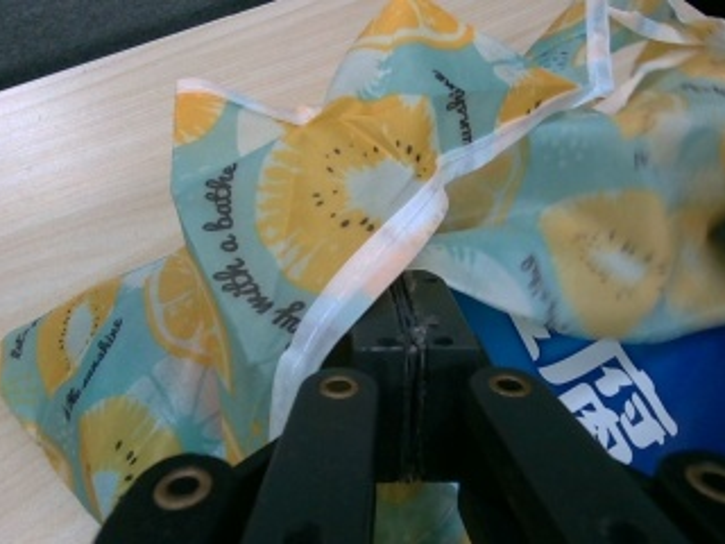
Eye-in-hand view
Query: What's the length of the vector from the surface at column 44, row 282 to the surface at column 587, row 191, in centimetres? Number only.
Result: 20.8
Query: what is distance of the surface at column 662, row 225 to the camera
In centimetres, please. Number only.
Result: 15.5
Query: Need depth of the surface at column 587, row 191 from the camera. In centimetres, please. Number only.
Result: 14.5
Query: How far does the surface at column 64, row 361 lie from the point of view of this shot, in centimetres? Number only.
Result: 15.7
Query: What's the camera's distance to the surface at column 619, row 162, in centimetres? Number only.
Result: 14.1
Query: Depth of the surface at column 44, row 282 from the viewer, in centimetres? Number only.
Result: 20.1
